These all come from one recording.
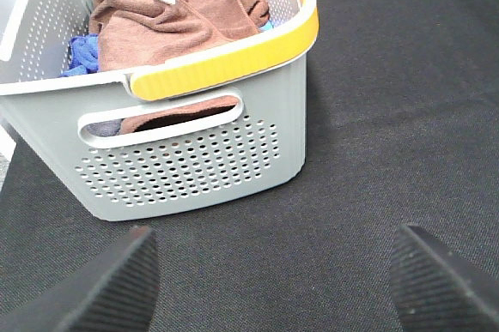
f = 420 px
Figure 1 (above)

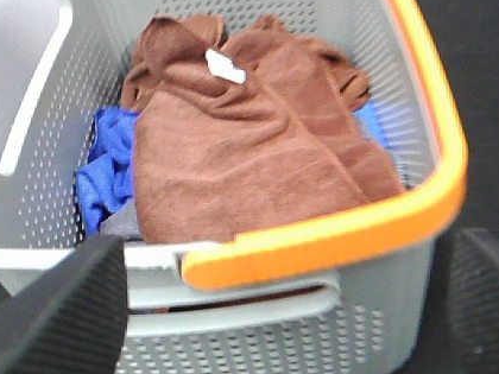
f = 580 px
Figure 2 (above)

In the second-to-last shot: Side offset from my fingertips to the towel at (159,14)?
left 0.124 meters
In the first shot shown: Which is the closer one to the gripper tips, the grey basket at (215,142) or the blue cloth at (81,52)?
the grey basket
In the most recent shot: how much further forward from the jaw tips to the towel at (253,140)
0.324 meters
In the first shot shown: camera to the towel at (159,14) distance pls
0.484 meters
